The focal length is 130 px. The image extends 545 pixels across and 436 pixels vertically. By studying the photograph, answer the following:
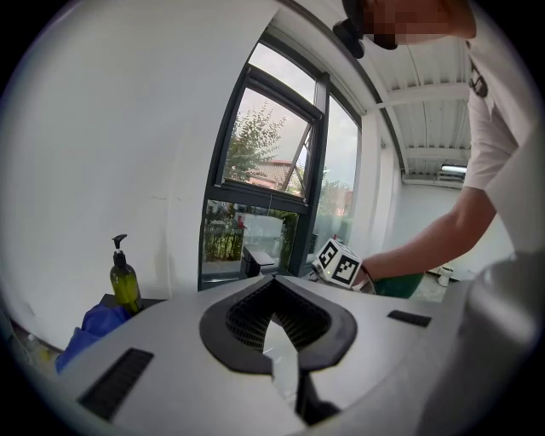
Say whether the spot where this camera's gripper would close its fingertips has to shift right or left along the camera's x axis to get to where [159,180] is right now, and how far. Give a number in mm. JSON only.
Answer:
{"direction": "left", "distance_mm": 325}

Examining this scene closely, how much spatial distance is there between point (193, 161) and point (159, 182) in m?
0.12

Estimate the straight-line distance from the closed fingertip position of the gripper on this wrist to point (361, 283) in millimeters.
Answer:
285

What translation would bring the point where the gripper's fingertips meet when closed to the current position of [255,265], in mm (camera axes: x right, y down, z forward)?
(-43, 51, 145)

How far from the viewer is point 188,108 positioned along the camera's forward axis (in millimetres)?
285

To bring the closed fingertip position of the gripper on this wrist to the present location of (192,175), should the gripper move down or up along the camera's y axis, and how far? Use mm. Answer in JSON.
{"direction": "up", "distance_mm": 169}

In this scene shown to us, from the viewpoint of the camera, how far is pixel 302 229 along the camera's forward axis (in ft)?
3.34

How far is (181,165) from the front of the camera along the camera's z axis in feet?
1.02

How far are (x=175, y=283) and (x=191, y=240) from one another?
0.549 ft

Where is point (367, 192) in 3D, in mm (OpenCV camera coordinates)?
(1106, -261, 1291)

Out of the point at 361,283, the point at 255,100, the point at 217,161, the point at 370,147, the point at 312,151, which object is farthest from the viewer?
the point at 370,147

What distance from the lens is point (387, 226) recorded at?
6.114 feet

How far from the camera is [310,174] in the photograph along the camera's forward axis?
977mm

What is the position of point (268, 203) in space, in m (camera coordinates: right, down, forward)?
(-0.024, -0.076, 0.800)

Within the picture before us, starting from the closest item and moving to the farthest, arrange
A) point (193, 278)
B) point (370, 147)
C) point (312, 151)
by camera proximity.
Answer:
point (193, 278), point (312, 151), point (370, 147)

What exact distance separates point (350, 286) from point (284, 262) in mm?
934

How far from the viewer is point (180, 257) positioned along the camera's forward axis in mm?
344

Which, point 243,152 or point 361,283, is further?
point 243,152

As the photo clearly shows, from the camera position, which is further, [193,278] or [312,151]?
[312,151]

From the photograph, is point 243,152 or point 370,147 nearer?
point 243,152

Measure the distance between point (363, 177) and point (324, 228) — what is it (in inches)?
31.37

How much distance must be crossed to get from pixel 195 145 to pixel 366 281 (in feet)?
1.95

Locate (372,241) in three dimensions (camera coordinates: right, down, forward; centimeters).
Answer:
(179.7, 47.2, 194.9)

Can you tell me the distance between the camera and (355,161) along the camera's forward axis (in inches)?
63.77

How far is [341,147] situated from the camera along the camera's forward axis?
4.514 feet

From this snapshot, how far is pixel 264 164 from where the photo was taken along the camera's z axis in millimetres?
815

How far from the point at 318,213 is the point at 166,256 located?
126.5 cm
